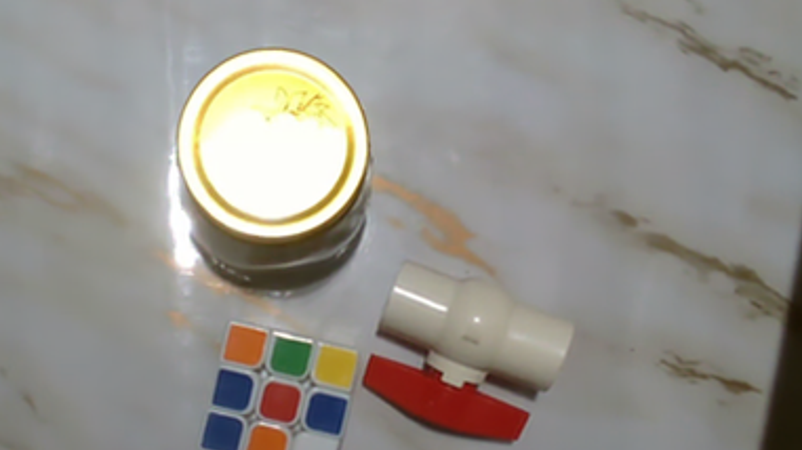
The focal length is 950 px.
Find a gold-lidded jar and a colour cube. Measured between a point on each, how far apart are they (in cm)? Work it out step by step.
Gold-lidded jar: pixel (270, 144), depth ~ 34.7 cm
Colour cube: pixel (274, 425), depth ~ 37.6 cm
Difference in the image plane ~ 10.6 cm
Depth difference = 37.6 - 34.7 = 2.9 cm
Distance = sqrt(difference in the image plane**2 + depth difference**2) = sqrt(10.6**2 + 2.9**2) = 11.0 cm
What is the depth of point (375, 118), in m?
0.435
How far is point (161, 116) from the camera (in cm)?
43.5
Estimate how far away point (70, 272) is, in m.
0.432
